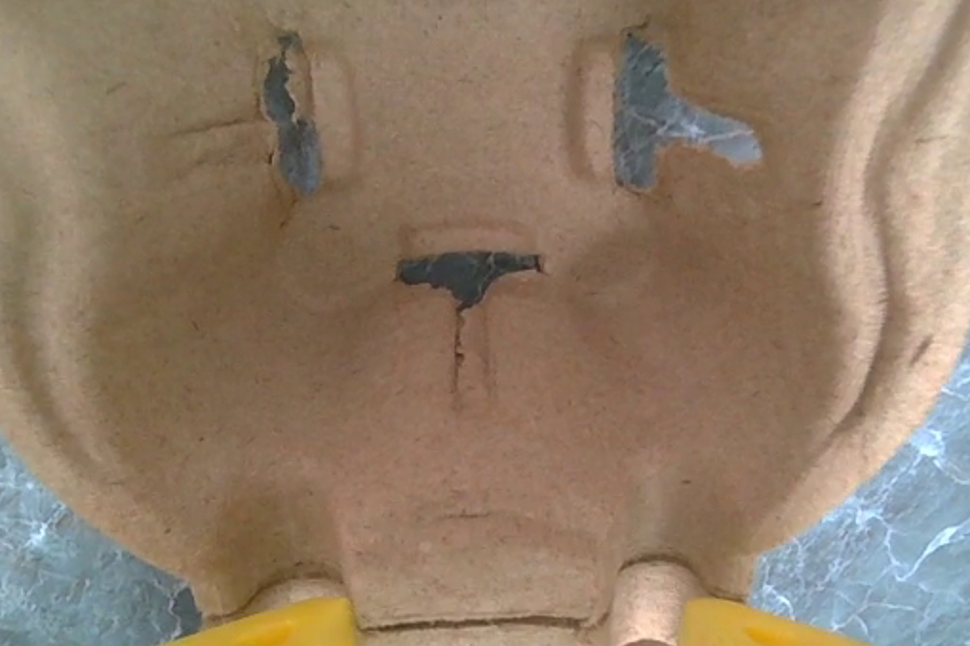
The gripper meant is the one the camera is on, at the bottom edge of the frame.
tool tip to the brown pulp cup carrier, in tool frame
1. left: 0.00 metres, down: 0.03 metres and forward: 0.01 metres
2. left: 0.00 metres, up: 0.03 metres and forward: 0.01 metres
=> 2.
